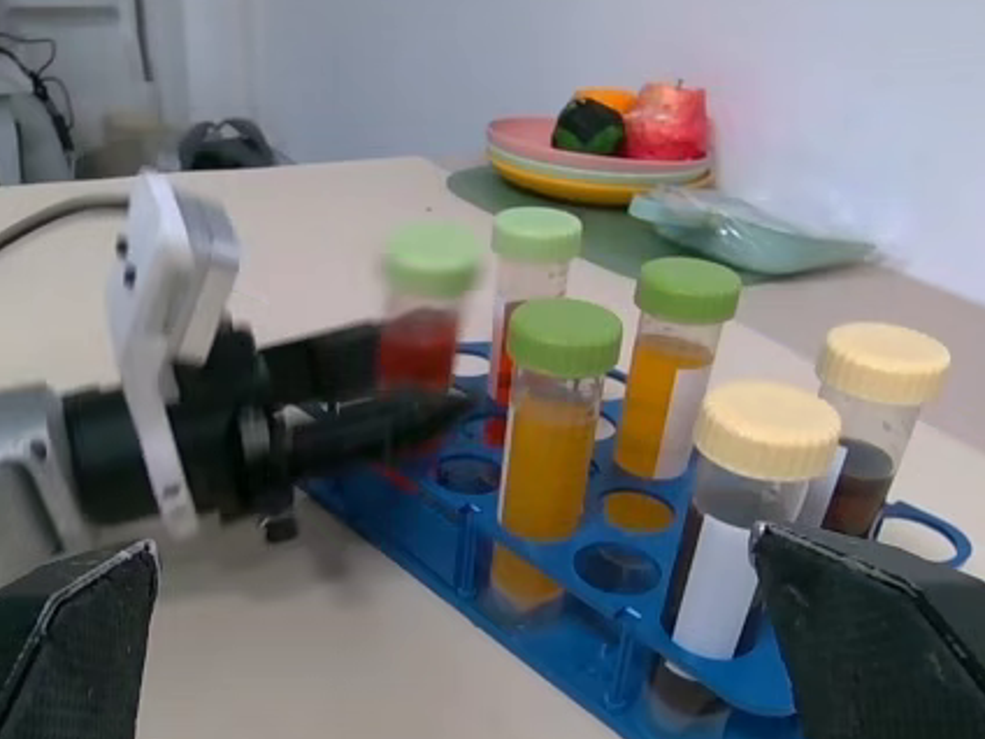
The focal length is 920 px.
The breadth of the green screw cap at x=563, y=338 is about 1.3in.
